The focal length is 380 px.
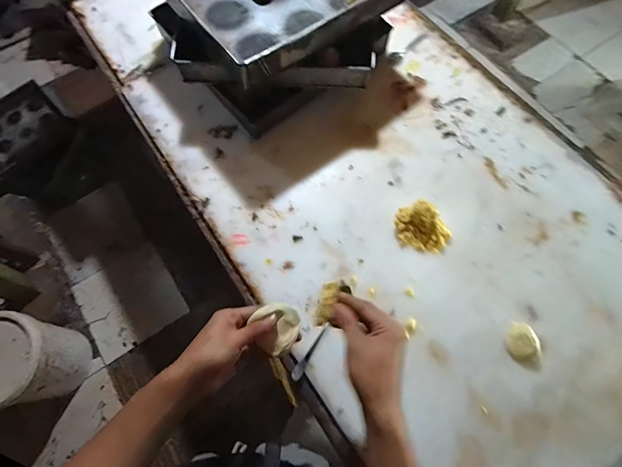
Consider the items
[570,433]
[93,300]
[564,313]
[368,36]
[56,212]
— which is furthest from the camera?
[56,212]

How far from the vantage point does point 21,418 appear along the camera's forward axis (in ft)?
5.23

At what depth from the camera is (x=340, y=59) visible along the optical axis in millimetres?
777

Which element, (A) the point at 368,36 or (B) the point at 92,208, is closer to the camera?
(A) the point at 368,36

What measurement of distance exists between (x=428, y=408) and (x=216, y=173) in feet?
1.99

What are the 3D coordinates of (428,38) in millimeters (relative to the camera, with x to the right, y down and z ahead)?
(290, -481, 936)

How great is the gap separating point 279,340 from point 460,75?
0.76m

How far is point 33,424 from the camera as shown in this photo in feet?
5.26

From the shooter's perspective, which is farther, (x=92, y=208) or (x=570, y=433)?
(x=92, y=208)

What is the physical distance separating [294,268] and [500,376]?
399 mm

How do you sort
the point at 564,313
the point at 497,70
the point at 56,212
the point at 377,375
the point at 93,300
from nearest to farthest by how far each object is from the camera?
the point at 377,375
the point at 564,313
the point at 93,300
the point at 56,212
the point at 497,70

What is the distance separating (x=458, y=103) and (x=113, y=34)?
881 mm

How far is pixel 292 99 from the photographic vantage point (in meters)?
0.80

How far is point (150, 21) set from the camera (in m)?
0.96

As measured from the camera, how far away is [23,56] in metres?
2.19

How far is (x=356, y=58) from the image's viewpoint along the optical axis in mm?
797

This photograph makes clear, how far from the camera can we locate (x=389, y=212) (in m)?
0.77

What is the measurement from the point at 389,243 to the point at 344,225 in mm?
95

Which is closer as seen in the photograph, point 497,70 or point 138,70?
point 138,70

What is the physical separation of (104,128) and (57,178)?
0.35m

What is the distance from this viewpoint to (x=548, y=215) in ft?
2.46

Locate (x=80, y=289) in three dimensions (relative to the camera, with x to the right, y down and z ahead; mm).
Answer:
(-1041, 254, 1675)

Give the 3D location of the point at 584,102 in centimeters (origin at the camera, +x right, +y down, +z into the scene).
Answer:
(140.1, -67.2, 196.3)
